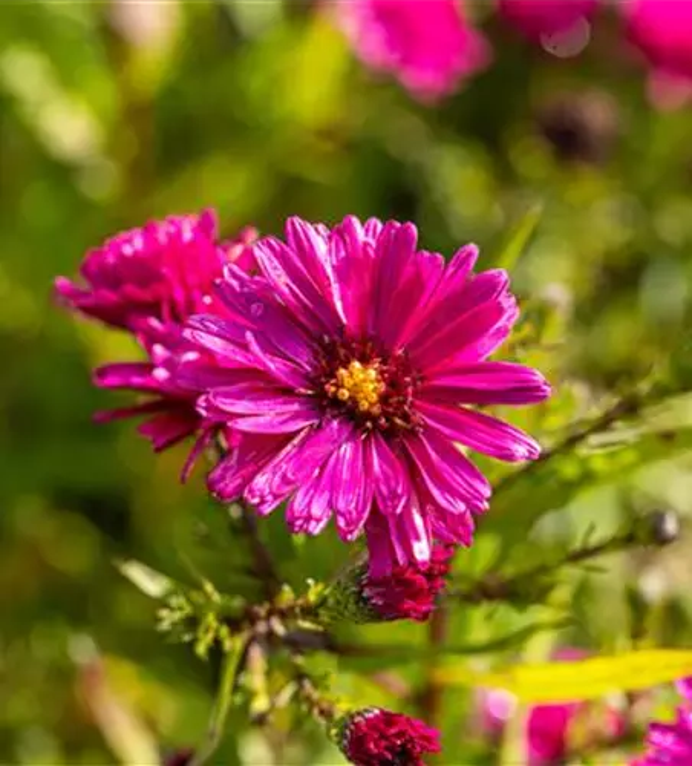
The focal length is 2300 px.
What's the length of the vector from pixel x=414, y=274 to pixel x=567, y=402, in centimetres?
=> 5 cm
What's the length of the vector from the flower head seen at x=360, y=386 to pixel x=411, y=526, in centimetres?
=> 2 cm
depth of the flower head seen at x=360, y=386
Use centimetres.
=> 25 cm
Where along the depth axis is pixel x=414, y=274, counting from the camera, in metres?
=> 0.24 m
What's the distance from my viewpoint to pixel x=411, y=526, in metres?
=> 0.23 m
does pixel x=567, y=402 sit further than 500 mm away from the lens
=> no
